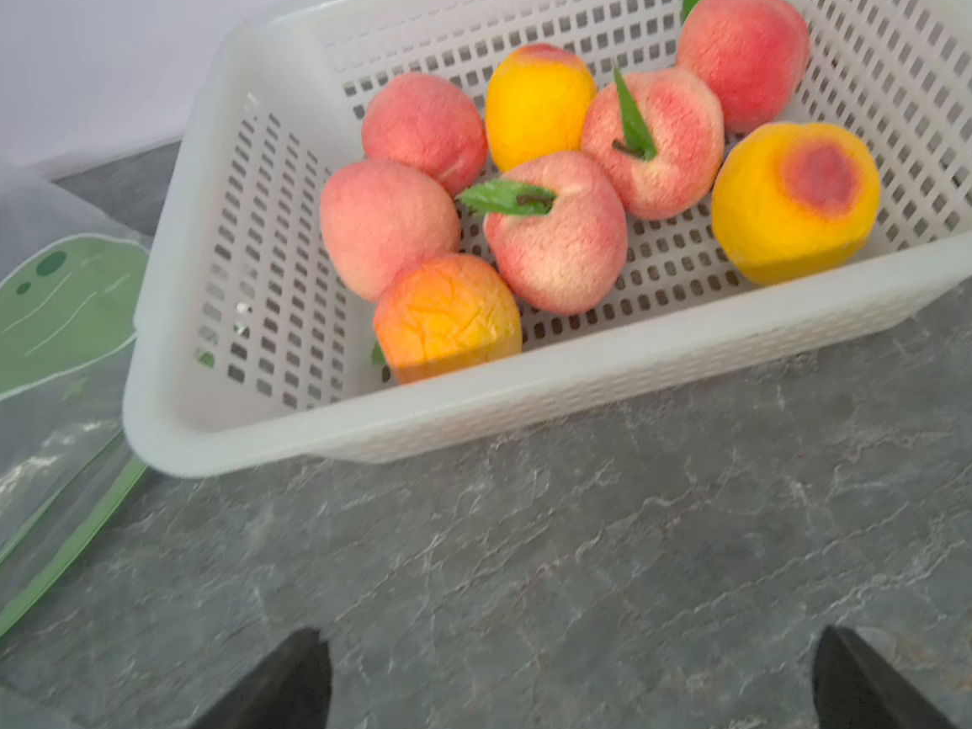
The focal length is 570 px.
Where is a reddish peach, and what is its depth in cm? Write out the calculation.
Position in the image: (420, 128)
Opposite edges: (371, 102), (487, 153)
Span in the image = sqrt((487 - 371)^2 + (153 - 102)^2) = 127 px
Real span: about 6.7 cm
Depth = focal length * real span / span in the image = 570 * 6.7 / 127 = 30.1 cm
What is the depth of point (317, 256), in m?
0.310
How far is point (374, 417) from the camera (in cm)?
17.6
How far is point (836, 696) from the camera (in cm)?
8.9
